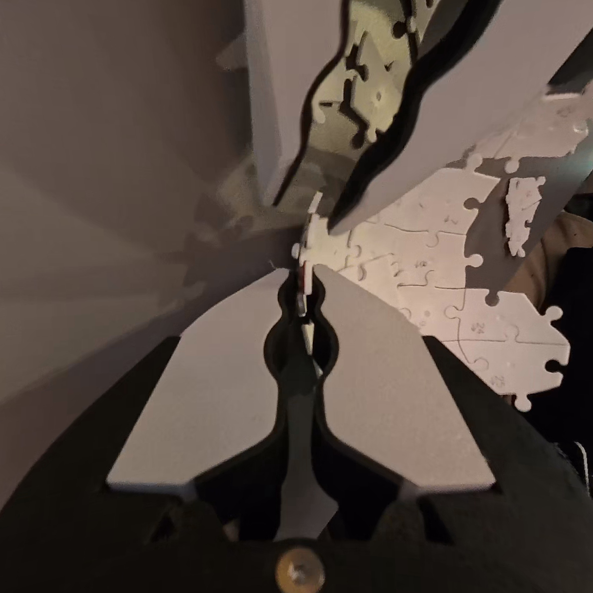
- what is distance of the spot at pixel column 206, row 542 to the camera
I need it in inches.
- I'd estimate 2 in.
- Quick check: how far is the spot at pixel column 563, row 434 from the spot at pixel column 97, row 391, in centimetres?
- Straight line: 36 cm.
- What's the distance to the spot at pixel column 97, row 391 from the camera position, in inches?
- 4 in from the camera.
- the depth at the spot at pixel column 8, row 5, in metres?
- About 0.09 m.
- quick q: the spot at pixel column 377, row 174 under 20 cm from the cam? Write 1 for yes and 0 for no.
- 1
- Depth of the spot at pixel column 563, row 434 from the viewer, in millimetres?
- It's roughly 317 mm from the lens.
